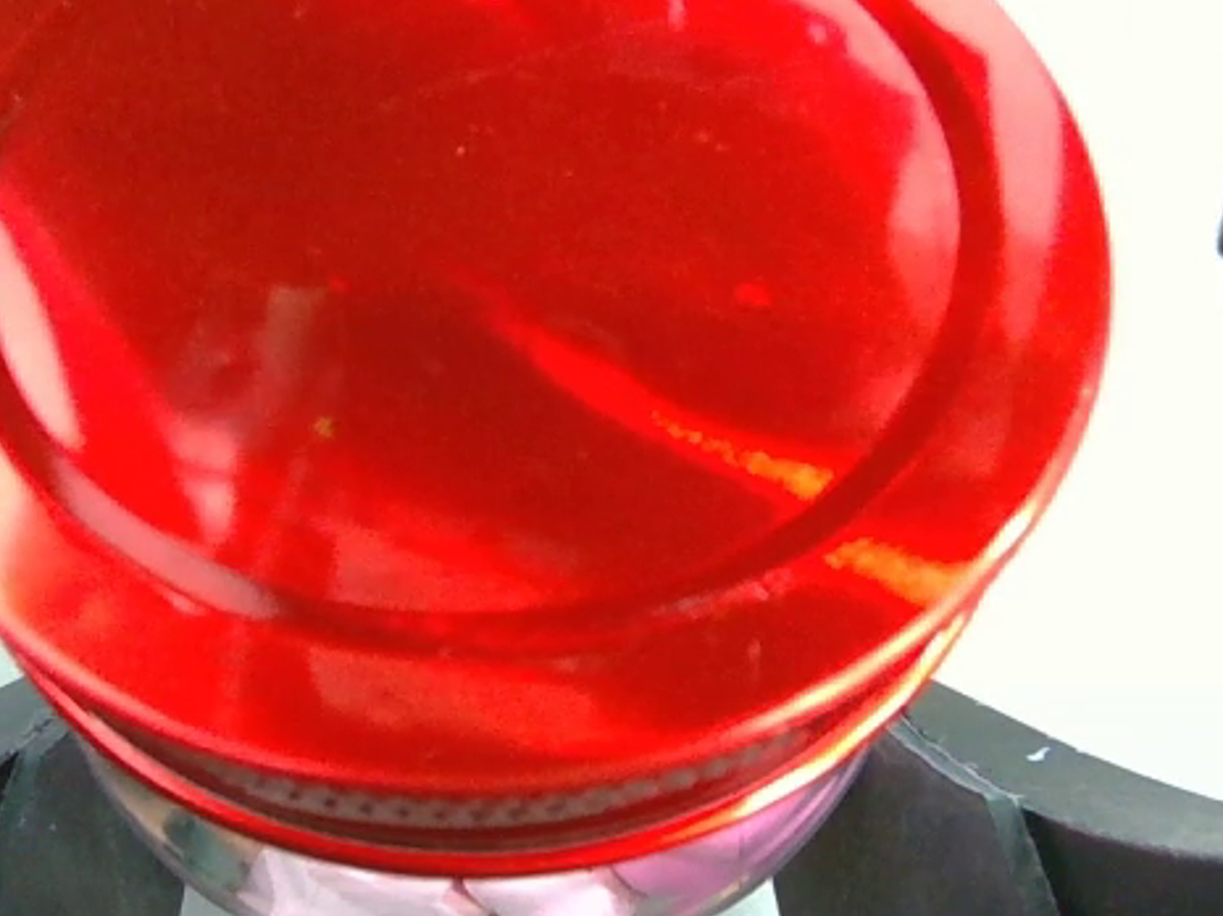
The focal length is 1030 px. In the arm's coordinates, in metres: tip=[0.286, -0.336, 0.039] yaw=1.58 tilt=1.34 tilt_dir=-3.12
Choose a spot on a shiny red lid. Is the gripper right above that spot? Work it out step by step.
Shiny red lid: pixel (482, 290)
Spot straight below the gripper: (477, 607)
Error right in the picture ≈ 0.007 m
Error up in the picture ≈ -0.016 m (measured in the arm's xy plane; from this camera angle, the point appears above the landing spot)
Picture right, in the arm's axes = (cos(yaw), sin(yaw)) = (cos(1.58), sin(1.58)) = (-0.009, 1.000)
Picture up, in the arm's axes = (-sin(yaw), cos(yaw)) = (-1.000, -0.009)
Move = error right · picture right + error up · picture up = 0.007 · (-0.009, 1.000) + (-0.016) · (-1.000, -0.009) = (0.016, 0.007) m
Target = tip + move = (0.286, -0.336) + (0.016, 0.007) = (0.302, -0.329) m
Distance to move = √(0.016² + 0.007²) = 0.017 m
Lined up (within 0.02 m)? 0.017 < 0.02, so yes
